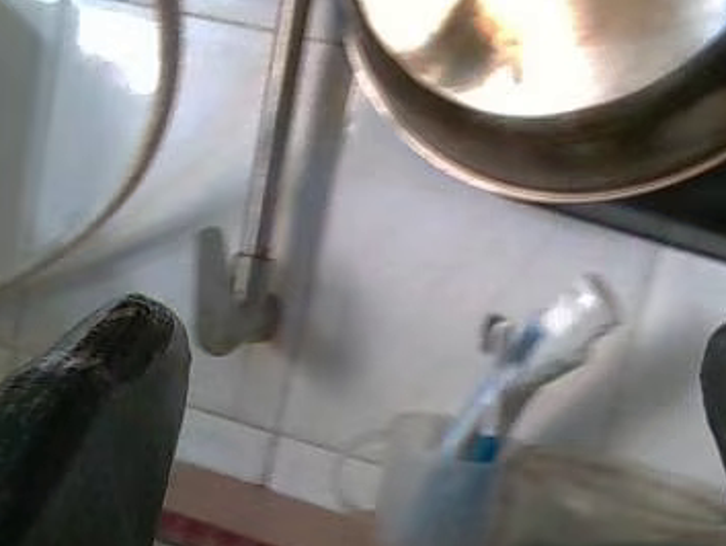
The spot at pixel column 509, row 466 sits 0.411 metres from the camera.
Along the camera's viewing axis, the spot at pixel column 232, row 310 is 0.438 metres out.
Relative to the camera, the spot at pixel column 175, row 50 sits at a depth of 0.381 metres.
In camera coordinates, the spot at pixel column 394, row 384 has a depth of 0.489 metres.
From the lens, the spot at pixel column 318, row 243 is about 0.489 metres away.
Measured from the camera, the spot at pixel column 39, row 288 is 0.538 metres away.
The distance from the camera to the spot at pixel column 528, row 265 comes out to 0.462 metres.
